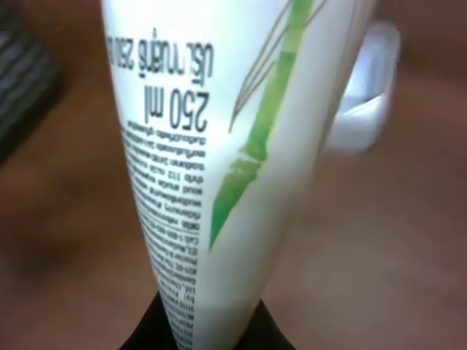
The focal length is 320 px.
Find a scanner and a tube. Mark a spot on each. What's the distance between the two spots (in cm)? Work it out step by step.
Scanner: at (369, 97), depth ≈ 34.4 cm
Tube: at (190, 146), depth ≈ 5.9 cm
Difference in the image plane ≈ 19.7 cm
Depth difference = 34.4 - 5.9 = 28.5 cm
Total distance = √(difference in the image plane² + depth difference²) = √(19.7² + 28.5²) = 34.6 cm
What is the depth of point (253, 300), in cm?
7.0
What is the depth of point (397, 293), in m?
0.322
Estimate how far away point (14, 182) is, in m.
0.492
